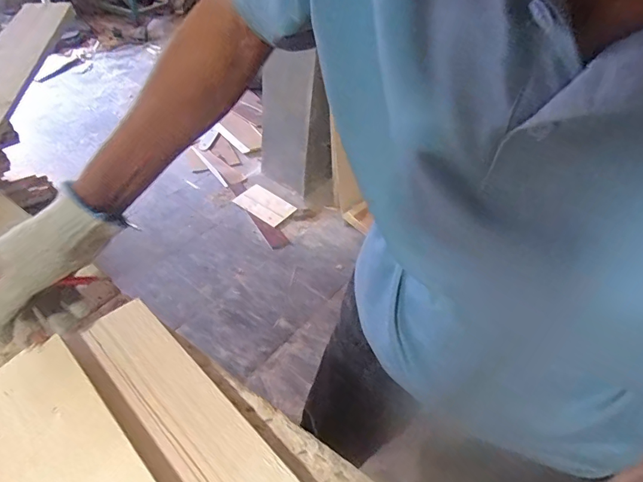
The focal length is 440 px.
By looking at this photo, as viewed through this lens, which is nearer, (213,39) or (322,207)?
(213,39)

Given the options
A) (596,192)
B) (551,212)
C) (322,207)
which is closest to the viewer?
(596,192)

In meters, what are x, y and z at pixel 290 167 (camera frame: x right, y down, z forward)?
(-0.141, -0.330, 1.962)

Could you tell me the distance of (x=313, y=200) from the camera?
187.6 cm

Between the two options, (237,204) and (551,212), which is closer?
(551,212)

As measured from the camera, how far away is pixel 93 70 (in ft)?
8.066

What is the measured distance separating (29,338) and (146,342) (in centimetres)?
10.8

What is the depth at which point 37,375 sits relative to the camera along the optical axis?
0.395m

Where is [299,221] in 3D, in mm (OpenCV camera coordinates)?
(-93, -80, 1820)

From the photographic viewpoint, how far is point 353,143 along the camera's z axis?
33.1cm

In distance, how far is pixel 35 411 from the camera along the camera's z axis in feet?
1.209

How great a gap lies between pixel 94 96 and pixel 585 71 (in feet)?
8.365

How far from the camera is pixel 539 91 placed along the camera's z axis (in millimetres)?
194

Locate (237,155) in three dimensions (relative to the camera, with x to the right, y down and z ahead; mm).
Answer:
(-406, -409, 2084)

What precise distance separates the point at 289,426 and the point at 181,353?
5.13 inches

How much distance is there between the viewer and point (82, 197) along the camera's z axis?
37.9cm

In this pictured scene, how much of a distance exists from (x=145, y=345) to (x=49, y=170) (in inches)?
71.97

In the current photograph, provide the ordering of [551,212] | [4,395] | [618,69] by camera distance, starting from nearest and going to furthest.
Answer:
[618,69]
[551,212]
[4,395]

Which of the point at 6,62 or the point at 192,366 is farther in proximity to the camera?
the point at 6,62

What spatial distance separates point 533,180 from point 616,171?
3.5 centimetres

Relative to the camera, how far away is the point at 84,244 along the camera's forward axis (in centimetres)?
37.9

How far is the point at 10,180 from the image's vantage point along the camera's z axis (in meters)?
1.792

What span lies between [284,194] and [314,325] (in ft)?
2.371
